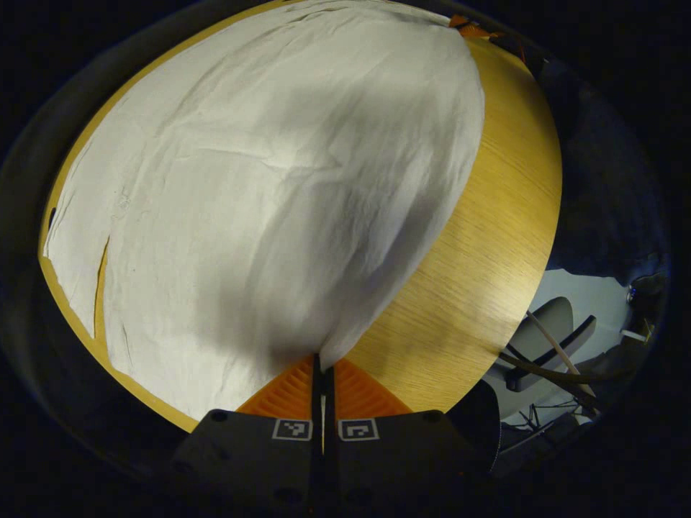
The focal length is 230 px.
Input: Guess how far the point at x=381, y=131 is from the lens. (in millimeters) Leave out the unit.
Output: 125
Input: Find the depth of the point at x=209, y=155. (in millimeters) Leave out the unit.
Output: 126
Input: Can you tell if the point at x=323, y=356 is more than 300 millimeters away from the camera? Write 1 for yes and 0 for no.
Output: 0
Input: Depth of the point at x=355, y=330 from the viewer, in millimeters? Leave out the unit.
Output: 138
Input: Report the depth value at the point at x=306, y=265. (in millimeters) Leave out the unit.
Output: 134
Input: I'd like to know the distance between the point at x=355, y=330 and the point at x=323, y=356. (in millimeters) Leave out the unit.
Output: 29
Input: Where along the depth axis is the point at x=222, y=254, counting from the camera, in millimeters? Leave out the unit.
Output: 133
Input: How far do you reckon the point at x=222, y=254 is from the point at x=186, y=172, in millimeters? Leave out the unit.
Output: 79
